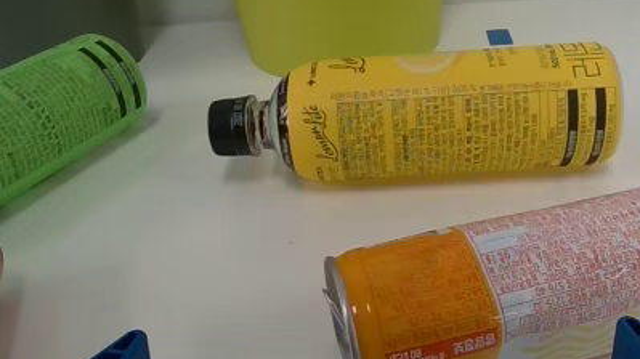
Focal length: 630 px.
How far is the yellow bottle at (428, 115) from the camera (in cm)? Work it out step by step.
Physical size ≈ 20.5 cm
Opposite edges: (209, 130), (621, 102)
Size in pixels = √((621 − 209)² + (130 − 102)²) = 413 px
Depth = focal length × physical size ÷ size in pixels = 630 × 20.5 ÷ 413 = 31.3 cm
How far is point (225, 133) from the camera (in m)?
0.32
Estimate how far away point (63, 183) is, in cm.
36.1
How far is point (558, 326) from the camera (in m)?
0.19
